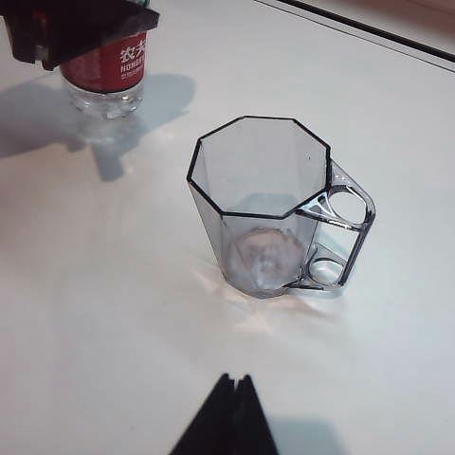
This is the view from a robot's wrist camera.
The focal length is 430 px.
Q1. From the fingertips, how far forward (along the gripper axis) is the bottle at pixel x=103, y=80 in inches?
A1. about 10.6 inches

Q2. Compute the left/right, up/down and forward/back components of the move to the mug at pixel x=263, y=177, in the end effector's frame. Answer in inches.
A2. 0.2 inches to the left, then 1.6 inches down, then 7.9 inches forward

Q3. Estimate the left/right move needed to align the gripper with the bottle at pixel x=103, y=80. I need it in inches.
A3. 5.0 inches to the left

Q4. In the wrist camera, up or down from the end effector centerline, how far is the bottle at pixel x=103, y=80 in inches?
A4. 0.2 inches up

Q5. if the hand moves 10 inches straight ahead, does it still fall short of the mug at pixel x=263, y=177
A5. no

